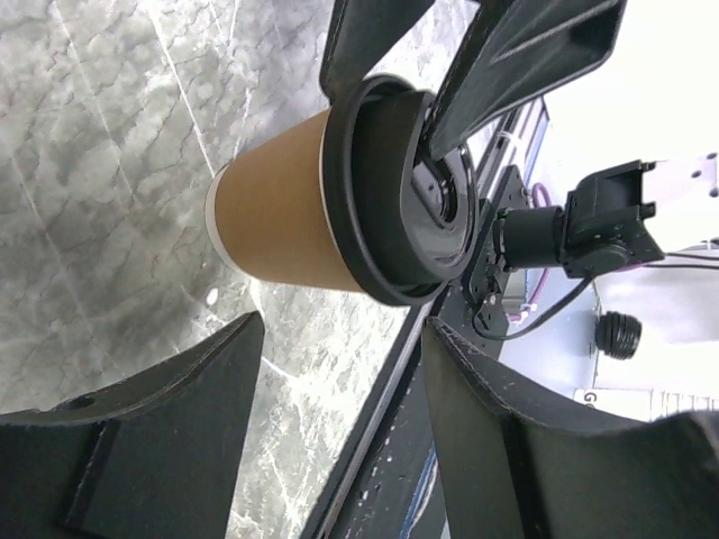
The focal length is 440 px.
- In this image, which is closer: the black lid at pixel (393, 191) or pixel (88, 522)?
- Pixel (88, 522).
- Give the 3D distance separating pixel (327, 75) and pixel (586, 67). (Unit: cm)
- Roughly 9.9cm.
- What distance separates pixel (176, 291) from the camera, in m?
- Roughly 0.195m.
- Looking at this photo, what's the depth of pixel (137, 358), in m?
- Roughly 0.181m.
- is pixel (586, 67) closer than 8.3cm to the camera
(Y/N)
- N.
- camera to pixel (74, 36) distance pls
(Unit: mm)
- Roughly 167mm.
